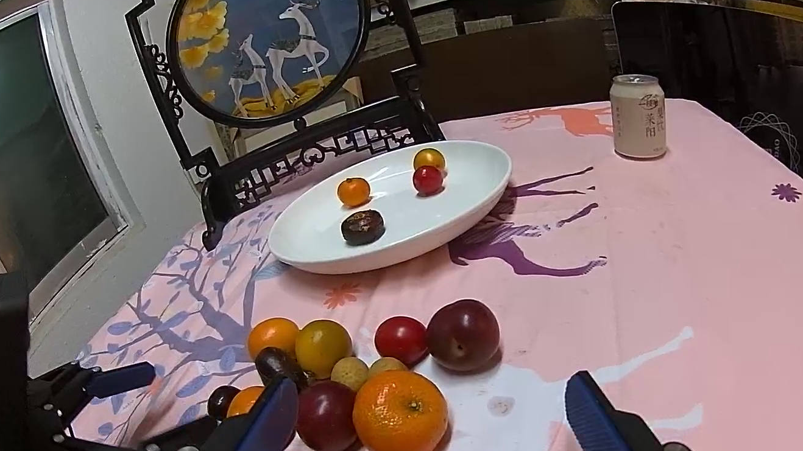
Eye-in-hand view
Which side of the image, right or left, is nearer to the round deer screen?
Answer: Left
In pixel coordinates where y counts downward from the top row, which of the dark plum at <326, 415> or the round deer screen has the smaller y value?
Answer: The round deer screen
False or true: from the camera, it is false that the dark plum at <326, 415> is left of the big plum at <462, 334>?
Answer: False
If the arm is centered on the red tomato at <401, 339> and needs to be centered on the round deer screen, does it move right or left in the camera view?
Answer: Left
